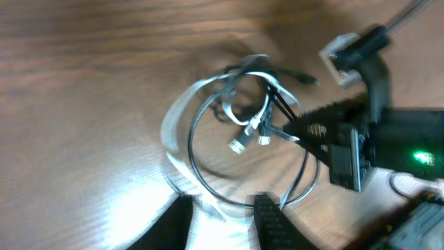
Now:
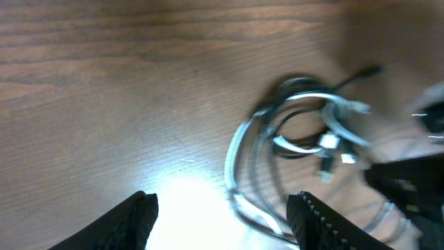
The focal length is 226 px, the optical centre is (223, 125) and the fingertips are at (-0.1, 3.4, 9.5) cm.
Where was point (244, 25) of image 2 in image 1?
[188, 38]
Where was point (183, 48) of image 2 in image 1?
[135, 59]
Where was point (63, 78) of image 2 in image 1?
[20, 90]
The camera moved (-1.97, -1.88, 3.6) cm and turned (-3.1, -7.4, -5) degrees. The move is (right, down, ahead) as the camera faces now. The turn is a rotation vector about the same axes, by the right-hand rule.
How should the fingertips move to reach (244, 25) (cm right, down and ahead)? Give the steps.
Match in image 1: (188, 38)
Lens distortion: small
Without the rotation = (188, 38) rotated by (3.1, 7.4, 5) degrees = (225, 23)
Parallax in x = 225 - 244 = -19 px
Pixels from centre = 225 - 223 = 2 px
Depth = (focal length * move right - pixels from centre * move ahead) / parallax = (226 * (-1.97) - 2 * 3.6) / (-19) = (-445.22 - 7.2) / (-19) = -452.42 / (-19) = 23.8 cm
Right of the camera = (x - centre x) * depth / focal length = (244 - 223) * 23.8 / 226 = 2.2 cm
Down from the camera = (y - centre y) * depth / focal length = (25 - 125) * 23.8 / 226 = -10.5 cm
From the fingertips = (right, down, depth) - fingertips = (2.2, -10.5, 23.8) - (-0.1, 3.4, 9.5) = (2.3, -13.9, 14.3) cm
Between the fingers? no
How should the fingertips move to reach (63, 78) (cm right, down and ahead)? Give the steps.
Match in image 1: (20, 90)
Lens distortion: small, but the point shifts too little to triangulate reliably
Depth ~ 20.1 cm
Right of the camera ~ -14.5 cm
Down from the camera ~ -4.3 cm
From the fingertips = (right, down, depth) - fingertips = (-14.5, -4.3, 20.1) - (-0.1, 3.4, 9.5) = (-14.4, -7.7, 10.6) cm
Between the fingers? no
